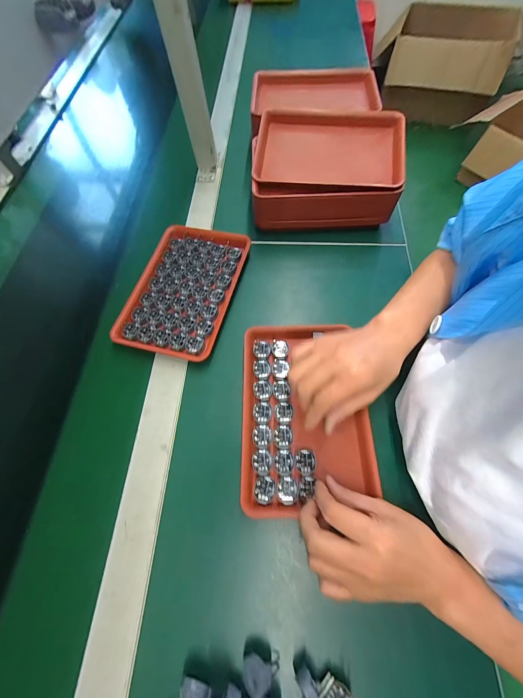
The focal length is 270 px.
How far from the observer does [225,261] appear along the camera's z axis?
448 millimetres

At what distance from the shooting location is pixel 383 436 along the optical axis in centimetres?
33.6

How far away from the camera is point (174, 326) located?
1.322 ft

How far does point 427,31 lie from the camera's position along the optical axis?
143.6 cm

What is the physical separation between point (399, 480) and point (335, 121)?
22.45 inches

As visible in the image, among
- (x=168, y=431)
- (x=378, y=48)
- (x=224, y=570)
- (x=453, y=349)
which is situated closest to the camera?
(x=453, y=349)

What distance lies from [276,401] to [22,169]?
0.78m

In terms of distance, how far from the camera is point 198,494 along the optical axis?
0.46m

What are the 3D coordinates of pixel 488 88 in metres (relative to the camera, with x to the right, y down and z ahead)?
(1.302, -1.492, 1.526)

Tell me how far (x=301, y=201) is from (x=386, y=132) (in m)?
0.20

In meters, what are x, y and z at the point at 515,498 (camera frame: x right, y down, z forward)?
(0.190, 0.112, 0.199)

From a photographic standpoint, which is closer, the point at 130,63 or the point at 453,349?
the point at 453,349

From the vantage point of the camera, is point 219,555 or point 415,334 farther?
point 219,555

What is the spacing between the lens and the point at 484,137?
1258mm

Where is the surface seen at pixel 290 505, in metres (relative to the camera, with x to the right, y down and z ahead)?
(0.033, 0.178, 0.304)

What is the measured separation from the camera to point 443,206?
1.57 metres

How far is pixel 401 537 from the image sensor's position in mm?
230

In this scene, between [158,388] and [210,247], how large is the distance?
0.26m

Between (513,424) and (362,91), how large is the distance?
0.69m

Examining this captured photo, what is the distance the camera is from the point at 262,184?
0.43 m

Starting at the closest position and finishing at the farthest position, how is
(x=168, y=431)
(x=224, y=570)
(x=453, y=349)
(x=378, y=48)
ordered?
(x=453, y=349) < (x=168, y=431) < (x=224, y=570) < (x=378, y=48)

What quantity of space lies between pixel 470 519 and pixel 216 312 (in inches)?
14.51

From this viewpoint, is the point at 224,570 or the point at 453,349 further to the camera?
the point at 224,570
